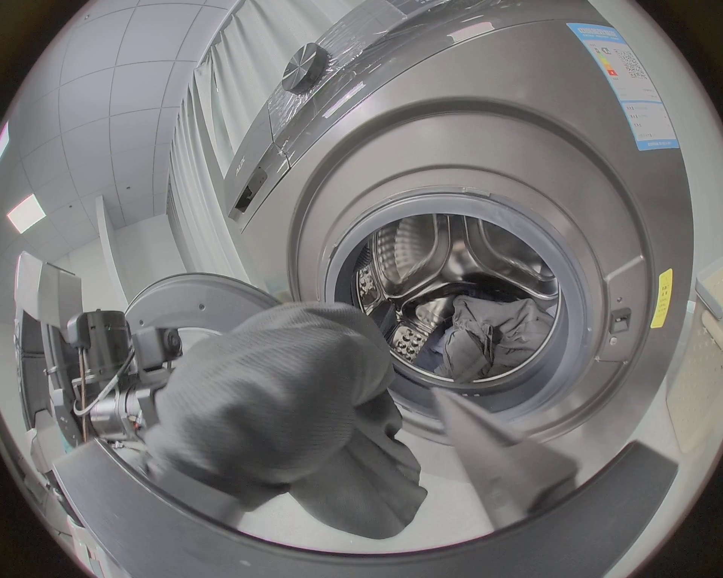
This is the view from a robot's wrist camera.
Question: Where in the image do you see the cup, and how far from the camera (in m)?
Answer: not visible

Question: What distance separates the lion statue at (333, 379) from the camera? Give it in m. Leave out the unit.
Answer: no lion statue visible

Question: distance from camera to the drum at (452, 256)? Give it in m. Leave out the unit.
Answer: 0.414

